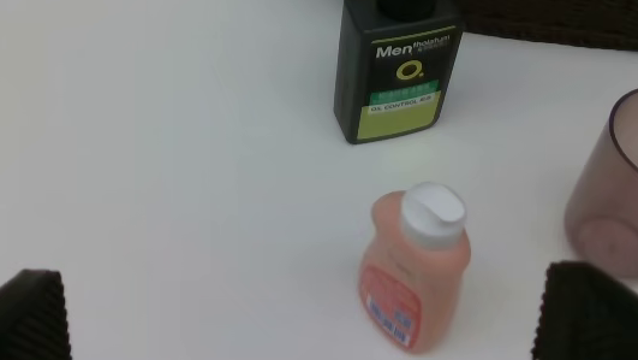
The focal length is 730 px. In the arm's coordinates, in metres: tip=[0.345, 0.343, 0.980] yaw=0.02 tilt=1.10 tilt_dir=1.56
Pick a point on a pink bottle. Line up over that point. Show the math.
Pink bottle: pixel (415, 271)
Going straight down, the gripper lands: below the image
Gap right in the image ≈ 0.080 m
Gap up in the image ≈ 0.123 m
Image right, in the arm's axes = (cos(yaw), sin(yaw)) = (cos(0.02), sin(0.02)) = (1.000, 0.020)
Image up, in the arm's axes = (-sin(yaw), cos(yaw)) = (-0.020, 1.000)
Move = gap right * image right + gap up * image up = 0.080 * (1.000, 0.020) + 0.123 * (-0.020, 1.000) = (0.078, 0.125) m
Target = tip + move = (0.345, 0.343) + (0.078, 0.125) = (0.423, 0.468) m
Length of the move = sqrt(0.078^2 + 0.125^2) = 0.147 m
Lined up to begin with (within 0.02 m)? 0.147 >= 0.02, so no
